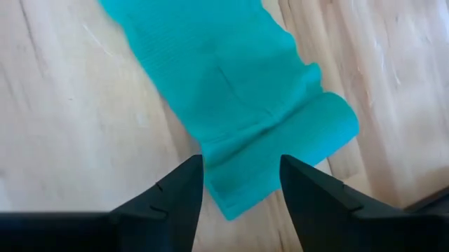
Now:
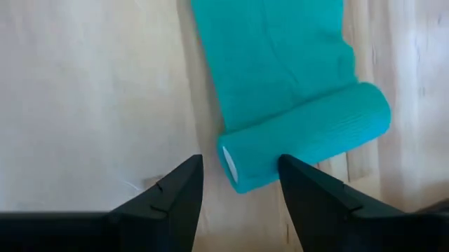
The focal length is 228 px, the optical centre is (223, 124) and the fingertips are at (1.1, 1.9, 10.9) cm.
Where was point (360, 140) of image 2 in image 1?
[337, 144]
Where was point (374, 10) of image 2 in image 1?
[330, 22]
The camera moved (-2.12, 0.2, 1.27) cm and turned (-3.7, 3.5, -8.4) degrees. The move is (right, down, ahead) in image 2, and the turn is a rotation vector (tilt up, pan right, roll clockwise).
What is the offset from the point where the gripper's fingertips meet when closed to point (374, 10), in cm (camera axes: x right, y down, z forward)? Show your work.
Same point in image 1: (330, 22)
Lens distortion: small
Corrected for the turn = (330, 22) rotated by (3.7, -3.5, 8.4) degrees = (331, 23)
Parallax in x = 331 - 374 = -43 px
Pixels from centre = 331 - 223 = 108 px
Depth = (focal length × move right - pixels from centre × move ahead) / parallax = (228 × (-2.12) - 108 × 1.27) / (-43) = (-483.36 - 137.16) / (-43) = -620.52 / (-43) = 14.4 cm
Right of the camera ≈ 9.7 cm
Down from the camera ≈ -7.3 cm
Offset = (right, down, depth) - fingertips = (9.7, -7.3, 14.4) - (1.1, 1.9, 10.9) = (8.6, -9.2, 3.5) cm
Would the fingertips close on that exact spot? no
